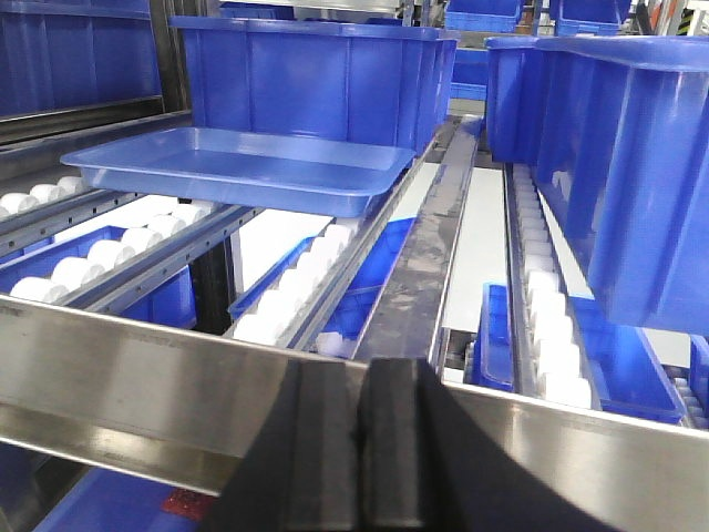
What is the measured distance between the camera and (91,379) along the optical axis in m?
0.290

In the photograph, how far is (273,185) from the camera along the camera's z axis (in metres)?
0.487

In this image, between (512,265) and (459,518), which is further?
(512,265)

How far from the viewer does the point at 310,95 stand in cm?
71.5

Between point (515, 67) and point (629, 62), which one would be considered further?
point (515, 67)

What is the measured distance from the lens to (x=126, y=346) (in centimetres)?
27.9

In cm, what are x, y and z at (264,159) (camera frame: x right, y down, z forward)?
(-11.6, -11.5, 71.2)

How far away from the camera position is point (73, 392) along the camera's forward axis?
0.969 feet

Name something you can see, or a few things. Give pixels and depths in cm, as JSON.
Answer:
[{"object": "tray", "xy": [310, 78], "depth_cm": 70.6}, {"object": "lip", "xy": [133, 377], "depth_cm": 28.3}]

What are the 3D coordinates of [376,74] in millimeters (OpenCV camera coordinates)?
(29, -217, 688)

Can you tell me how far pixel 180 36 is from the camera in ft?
3.017

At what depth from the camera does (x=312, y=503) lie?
0.072m

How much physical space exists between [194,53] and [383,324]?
0.574 m

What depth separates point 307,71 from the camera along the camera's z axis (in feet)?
2.309

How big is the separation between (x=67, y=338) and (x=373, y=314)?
163 mm

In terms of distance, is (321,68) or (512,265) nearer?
(512,265)

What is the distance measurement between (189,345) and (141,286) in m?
0.182

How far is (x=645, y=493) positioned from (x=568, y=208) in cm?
28.6
